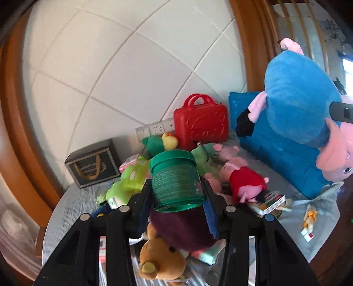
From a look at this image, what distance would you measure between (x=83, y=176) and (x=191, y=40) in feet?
3.316

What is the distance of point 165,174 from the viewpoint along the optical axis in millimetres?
115

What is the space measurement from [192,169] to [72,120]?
0.739m

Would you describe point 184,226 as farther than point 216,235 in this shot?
Yes

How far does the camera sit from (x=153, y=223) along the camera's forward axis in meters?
0.273

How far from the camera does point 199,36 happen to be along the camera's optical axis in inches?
25.49

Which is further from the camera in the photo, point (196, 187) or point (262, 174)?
point (262, 174)

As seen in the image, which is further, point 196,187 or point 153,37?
point 153,37

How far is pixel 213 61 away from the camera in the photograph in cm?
76.1

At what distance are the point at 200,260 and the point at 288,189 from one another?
1.387 ft

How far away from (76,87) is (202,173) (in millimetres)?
733

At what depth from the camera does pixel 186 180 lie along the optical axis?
0.109m

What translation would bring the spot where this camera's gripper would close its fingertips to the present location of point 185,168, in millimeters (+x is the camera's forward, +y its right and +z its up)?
(-14, 9, 18)

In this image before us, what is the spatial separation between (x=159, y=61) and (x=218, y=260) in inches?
35.32

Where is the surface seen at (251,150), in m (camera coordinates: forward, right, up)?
(0.577, 0.365, -0.007)

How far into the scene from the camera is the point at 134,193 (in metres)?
0.398

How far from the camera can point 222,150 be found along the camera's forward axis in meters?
0.579

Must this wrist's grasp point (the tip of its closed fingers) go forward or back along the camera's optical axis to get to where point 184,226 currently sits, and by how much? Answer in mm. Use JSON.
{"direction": "forward", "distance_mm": 115}

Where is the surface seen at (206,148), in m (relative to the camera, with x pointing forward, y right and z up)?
(0.634, 0.147, 0.000)

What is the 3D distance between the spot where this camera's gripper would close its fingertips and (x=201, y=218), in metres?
0.181

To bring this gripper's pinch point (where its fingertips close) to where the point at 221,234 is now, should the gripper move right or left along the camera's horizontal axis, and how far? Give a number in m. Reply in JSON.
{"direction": "right", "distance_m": 0.030}

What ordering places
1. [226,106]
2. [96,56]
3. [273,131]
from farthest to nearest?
[226,106], [96,56], [273,131]

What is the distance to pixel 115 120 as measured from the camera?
26.37 inches

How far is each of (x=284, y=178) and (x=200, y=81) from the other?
731 millimetres

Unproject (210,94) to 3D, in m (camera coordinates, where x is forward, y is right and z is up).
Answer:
(0.851, 0.238, 0.366)

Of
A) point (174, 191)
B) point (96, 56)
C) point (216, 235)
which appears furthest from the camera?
point (96, 56)

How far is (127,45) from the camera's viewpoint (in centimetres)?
52.8
